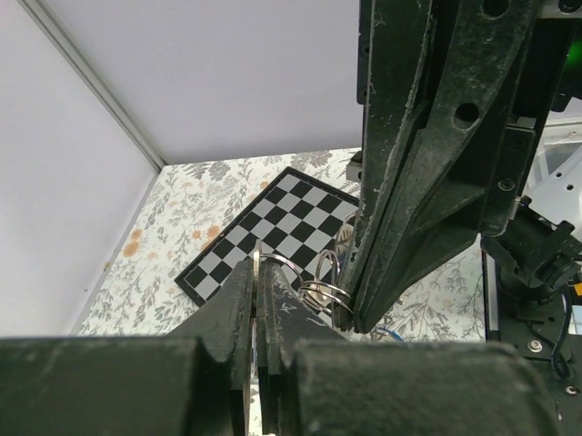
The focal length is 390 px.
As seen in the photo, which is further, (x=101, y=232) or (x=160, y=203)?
(x=160, y=203)

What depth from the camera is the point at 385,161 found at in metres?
0.141

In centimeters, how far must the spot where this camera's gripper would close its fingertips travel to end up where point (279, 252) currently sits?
52.1

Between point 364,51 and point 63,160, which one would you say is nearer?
point 364,51

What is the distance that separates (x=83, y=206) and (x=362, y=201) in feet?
2.623

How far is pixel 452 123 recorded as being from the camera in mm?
132

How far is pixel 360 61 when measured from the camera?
0.552 feet

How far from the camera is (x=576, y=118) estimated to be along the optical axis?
66.1cm

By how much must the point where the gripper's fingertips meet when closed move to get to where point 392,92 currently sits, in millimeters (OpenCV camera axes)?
(48, -65, -7)

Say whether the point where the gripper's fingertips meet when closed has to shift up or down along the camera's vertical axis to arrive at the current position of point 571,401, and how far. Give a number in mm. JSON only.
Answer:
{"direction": "down", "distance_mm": 180}

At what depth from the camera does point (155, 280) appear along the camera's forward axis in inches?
29.60

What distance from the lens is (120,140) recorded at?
889 mm

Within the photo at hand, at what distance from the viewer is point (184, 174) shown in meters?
0.928

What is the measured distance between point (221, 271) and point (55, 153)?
1.331 ft

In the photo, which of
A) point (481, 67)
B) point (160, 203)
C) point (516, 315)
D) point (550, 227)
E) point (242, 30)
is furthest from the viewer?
point (160, 203)

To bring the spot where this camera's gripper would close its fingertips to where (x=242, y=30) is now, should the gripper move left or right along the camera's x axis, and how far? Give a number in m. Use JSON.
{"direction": "left", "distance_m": 0.073}

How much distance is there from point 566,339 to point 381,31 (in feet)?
1.597

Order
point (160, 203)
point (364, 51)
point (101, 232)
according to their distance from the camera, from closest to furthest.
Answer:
point (364, 51), point (101, 232), point (160, 203)

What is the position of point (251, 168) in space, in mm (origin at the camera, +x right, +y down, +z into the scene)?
(-89, -109, 860)

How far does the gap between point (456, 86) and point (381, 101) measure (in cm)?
2.5

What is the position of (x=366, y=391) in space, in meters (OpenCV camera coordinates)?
(0.006, 0.014, 0.031)

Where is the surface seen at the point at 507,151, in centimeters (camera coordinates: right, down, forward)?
(8.3, -2.6, 15.5)

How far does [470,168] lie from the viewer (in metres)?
0.158

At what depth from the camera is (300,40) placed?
2.173 feet

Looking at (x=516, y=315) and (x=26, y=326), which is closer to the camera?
(x=516, y=315)

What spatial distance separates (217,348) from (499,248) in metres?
0.448

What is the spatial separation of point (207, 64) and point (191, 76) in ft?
0.166
